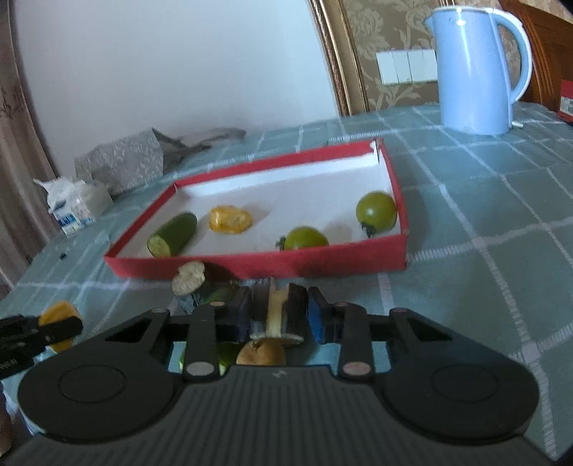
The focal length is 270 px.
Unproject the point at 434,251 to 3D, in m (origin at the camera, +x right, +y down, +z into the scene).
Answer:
(0.125, 0.018, 0.189)

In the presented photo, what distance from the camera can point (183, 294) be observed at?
0.189m

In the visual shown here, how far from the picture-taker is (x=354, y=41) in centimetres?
53.2

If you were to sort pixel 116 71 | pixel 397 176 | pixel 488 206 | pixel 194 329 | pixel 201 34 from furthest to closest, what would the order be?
pixel 116 71, pixel 201 34, pixel 397 176, pixel 488 206, pixel 194 329

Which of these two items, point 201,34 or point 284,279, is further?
point 201,34

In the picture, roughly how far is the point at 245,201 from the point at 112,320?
0.708 feet

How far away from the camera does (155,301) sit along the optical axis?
9.14 inches

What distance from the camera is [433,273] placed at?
0.172 m

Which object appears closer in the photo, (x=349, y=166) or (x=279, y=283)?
(x=279, y=283)

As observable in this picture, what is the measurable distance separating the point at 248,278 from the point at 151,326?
0.139 m

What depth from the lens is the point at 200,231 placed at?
12.31 inches

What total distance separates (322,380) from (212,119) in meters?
0.845

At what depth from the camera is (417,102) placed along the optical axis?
597 millimetres

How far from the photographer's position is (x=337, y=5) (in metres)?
0.478

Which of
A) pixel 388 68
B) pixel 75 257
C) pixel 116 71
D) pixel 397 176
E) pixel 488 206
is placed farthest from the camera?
pixel 116 71

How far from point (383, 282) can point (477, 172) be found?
0.700ft

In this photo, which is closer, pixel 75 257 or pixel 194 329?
pixel 194 329

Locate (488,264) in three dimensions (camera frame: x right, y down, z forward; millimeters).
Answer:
(160, 27, 157)

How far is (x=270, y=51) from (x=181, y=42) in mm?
285

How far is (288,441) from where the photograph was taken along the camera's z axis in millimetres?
36

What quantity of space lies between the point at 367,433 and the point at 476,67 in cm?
50.1

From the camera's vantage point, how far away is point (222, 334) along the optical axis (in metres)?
0.090

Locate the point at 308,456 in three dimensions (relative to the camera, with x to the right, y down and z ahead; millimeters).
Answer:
(5, 38, 32)
